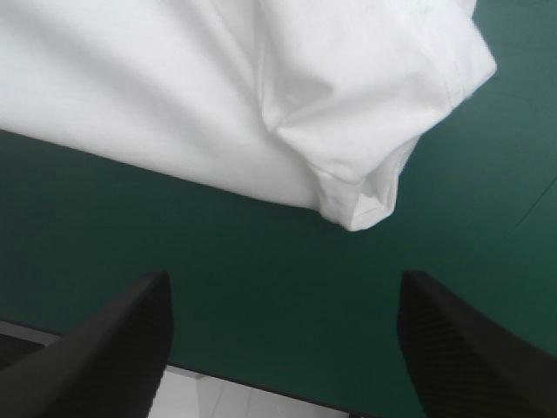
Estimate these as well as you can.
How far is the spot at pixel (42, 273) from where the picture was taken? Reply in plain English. The depth is 21.8 centimetres.
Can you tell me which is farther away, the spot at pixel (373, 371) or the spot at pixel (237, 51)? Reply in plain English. That would be the spot at pixel (373, 371).
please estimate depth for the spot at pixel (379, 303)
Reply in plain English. I'd estimate 19.9 centimetres.
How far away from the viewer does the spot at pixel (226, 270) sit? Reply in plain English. 20.4 centimetres, roughly.
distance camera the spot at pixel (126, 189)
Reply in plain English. I'd say 19.7 centimetres.
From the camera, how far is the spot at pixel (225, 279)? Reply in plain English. It's about 20.5 centimetres away.
